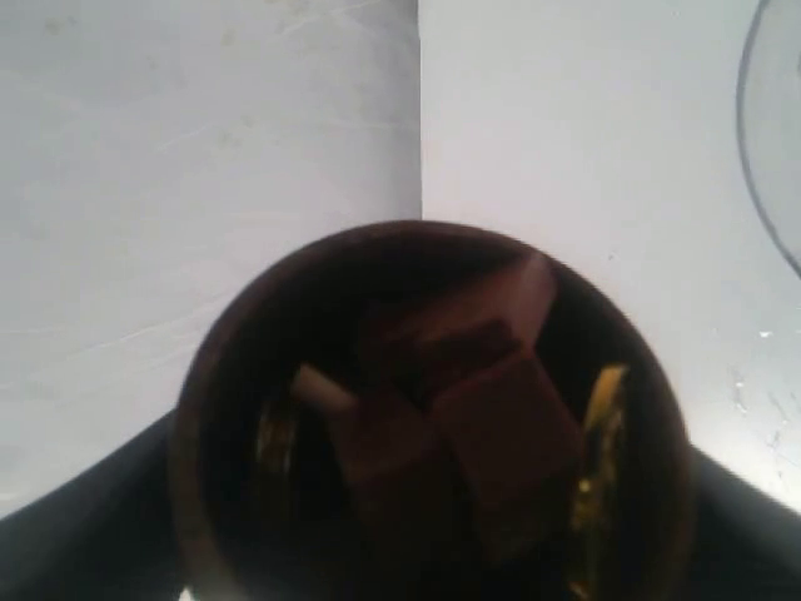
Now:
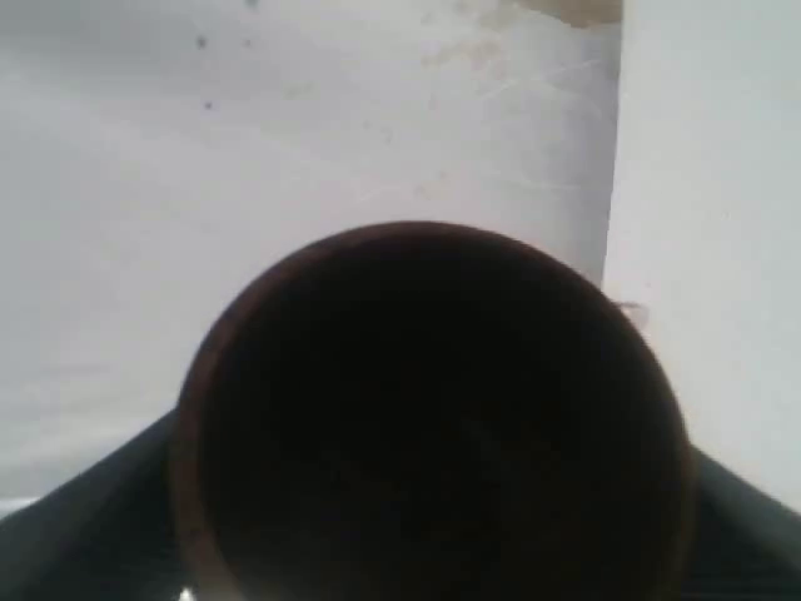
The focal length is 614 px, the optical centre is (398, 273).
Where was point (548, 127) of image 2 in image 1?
[355, 64]
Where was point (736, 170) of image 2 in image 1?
[528, 103]
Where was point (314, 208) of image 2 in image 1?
[106, 165]
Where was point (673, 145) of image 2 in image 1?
[473, 80]
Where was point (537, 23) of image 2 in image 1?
out of view
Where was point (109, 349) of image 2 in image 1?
out of view
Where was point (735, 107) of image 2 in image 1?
[523, 40]
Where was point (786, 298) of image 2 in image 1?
[577, 219]
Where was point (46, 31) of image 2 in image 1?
out of view
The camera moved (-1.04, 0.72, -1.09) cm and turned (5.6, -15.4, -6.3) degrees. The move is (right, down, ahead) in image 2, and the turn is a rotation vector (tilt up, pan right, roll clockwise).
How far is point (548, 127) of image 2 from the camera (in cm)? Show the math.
In image 1: (355, 64)
Lens distortion: small
Corrected for the turn = (355, 64) rotated by (-5.6, 15.4, 6.3) degrees = (540, 131)
Shift in x = 540 - 548 = -8 px, too small to triangulate
Depth ~ 64.9 cm
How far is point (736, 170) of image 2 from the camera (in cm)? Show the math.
In image 1: (528, 103)
Lens distortion: small
Corrected for the turn = (528, 103) rotated by (-5.6, 15.4, 6.3) degrees = (727, 178)
Shift in x = 727 - 736 = -9 px, too small to triangulate
Depth ~ 47.2 cm
